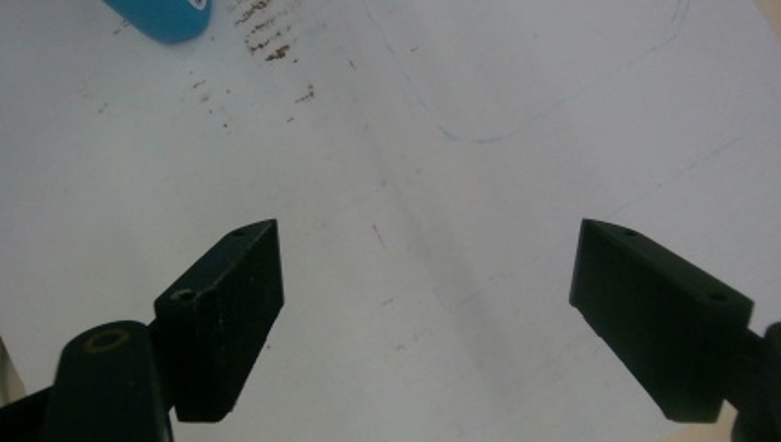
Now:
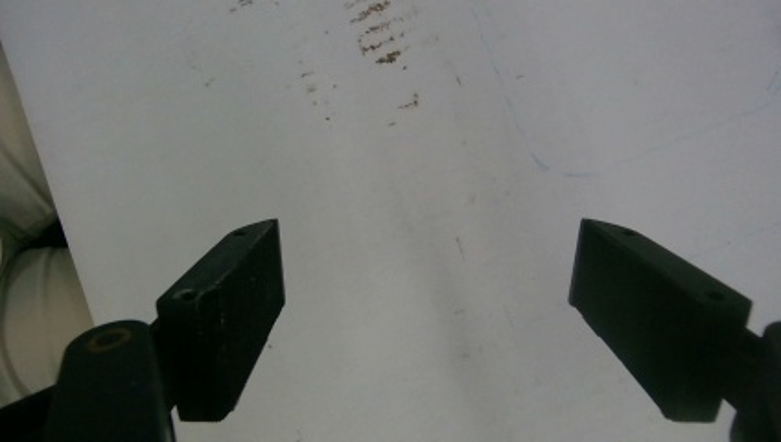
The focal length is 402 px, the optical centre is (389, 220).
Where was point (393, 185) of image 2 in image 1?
[300, 181]
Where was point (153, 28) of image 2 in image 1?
[39, 63]
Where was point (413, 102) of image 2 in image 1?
[309, 94]
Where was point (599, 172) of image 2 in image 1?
[511, 133]
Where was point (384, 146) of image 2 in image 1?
[285, 143]
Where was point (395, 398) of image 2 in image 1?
[334, 403]
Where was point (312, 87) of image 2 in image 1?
[205, 96]
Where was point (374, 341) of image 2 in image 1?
[304, 346]
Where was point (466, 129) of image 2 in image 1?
[367, 112]
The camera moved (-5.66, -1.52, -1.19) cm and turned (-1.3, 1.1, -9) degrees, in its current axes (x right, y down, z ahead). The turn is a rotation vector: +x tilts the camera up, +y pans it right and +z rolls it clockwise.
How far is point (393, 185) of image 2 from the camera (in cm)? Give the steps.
Same point in image 1: (300, 181)
Lens distortion: small
With the camera's turn undone = (300, 181) rotated by (1.3, -1.1, 9) degrees = (300, 157)
Disparity in x = 300 - 393 = -93 px
Pixels from centre = 300 - 389 = -89 px
Depth = (focal length · move right - pixels from centre · move ahead) / disparity = (402 · (-5.66) - (-89) · (-1.19)) / (-93) = (-2275.32 - 105.91) / (-93) = -2381.23 / (-93) = 25.6 cm
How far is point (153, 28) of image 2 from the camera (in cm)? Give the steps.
Same point in image 1: (39, 63)
Lens distortion: small
With the camera's turn undone = (39, 63) rotated by (1.3, -1.1, 9) degrees = (52, -5)
Disparity in x = 52 - 153 = -101 px
Pixels from centre = 52 - 389 = -337 px
Depth = (focal length · move right - pixels from centre · move ahead) / disparity = (402 · (-5.66) - (-337) · (-1.19)) / (-101) = (-2275.32 - 401.03) / (-101) = -2676.35 / (-101) = 26.5 cm
